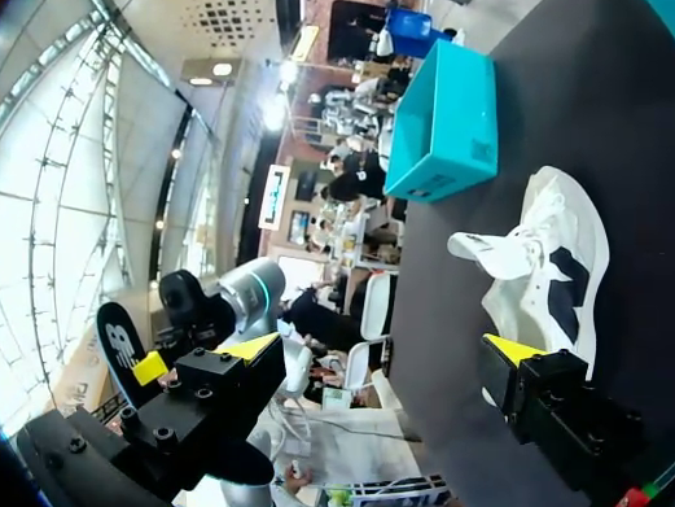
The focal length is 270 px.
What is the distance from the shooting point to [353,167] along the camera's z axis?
2014 millimetres

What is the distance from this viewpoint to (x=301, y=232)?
6139 mm

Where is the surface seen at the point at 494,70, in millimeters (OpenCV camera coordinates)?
(326, -403, 424)

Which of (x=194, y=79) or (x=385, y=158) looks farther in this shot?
(x=194, y=79)

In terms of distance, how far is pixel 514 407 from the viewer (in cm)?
6.7

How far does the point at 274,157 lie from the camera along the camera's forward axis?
242.62 inches

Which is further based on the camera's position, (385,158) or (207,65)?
(207,65)

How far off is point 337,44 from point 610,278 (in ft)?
20.203

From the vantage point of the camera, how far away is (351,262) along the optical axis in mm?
2805

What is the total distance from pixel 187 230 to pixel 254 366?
6.753m

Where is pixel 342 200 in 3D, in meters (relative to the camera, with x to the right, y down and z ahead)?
(0.038, -0.436, 2.225)

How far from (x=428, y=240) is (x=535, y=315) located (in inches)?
22.95

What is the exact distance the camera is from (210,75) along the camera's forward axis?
16.043 feet

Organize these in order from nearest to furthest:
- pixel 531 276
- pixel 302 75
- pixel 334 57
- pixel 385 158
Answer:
1. pixel 531 276
2. pixel 385 158
3. pixel 334 57
4. pixel 302 75

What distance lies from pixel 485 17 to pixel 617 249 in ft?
9.125

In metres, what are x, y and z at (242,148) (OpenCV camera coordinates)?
(-2.333, -2.433, 5.916)

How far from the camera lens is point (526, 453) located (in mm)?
232

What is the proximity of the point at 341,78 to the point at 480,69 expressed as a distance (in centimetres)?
564.6

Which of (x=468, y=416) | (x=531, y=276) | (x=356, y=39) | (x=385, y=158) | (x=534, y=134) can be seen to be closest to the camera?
(x=531, y=276)

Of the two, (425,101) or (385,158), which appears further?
(385,158)

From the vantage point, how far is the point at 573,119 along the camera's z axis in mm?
228

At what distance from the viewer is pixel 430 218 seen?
76.1 centimetres

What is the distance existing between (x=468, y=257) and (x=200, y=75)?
705.1 cm
